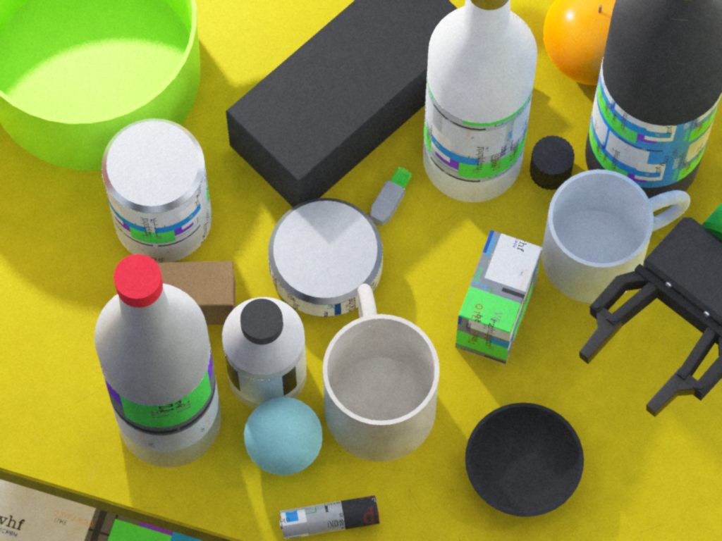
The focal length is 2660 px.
measured depth of the box near (498, 297) (m):
1.92
measured depth of point (573, 9) (m):
2.00
measured depth of point (632, 156) (m):
1.94
measured depth of point (702, 358) (m):
1.84
